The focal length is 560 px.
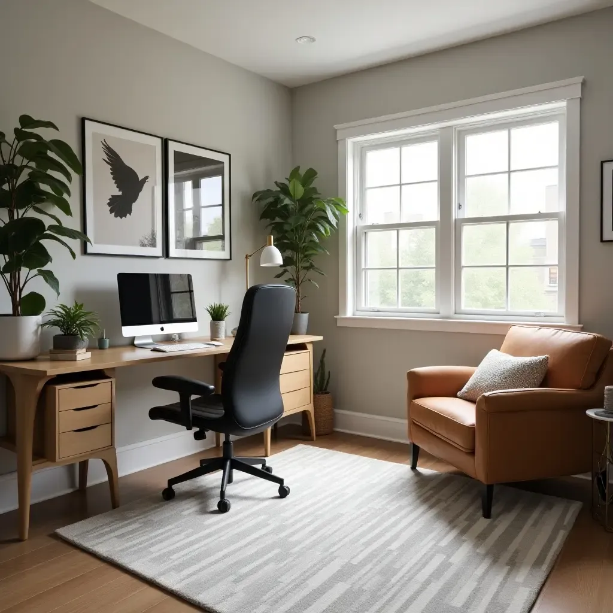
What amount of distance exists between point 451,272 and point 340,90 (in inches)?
66.6

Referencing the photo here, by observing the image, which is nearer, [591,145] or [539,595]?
[539,595]

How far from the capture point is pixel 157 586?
6.95 feet

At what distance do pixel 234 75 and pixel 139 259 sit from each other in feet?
5.41

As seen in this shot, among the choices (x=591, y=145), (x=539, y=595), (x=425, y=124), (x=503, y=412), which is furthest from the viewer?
(x=425, y=124)

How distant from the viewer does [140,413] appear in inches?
139

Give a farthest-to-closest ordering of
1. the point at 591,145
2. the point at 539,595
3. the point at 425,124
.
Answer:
1. the point at 425,124
2. the point at 591,145
3. the point at 539,595

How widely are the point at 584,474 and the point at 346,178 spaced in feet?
8.56

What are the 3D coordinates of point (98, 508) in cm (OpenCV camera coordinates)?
(-105, 102, 286)

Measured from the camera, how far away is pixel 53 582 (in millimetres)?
2148

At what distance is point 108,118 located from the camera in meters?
3.32

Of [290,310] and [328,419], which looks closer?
[290,310]

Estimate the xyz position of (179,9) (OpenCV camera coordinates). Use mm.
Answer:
(-743, -1736, 3299)

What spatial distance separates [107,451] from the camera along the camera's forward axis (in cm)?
278

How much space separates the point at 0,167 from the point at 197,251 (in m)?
1.46

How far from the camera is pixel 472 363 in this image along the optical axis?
380 centimetres

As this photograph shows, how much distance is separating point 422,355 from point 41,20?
3.09m

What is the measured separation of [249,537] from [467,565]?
0.92 m

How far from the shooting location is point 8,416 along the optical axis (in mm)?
2863

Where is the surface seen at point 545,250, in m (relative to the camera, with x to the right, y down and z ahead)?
(1.54, -0.36, 3.64)

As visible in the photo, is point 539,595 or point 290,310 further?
point 290,310

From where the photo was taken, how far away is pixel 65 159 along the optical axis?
264cm

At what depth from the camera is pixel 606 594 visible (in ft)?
6.75
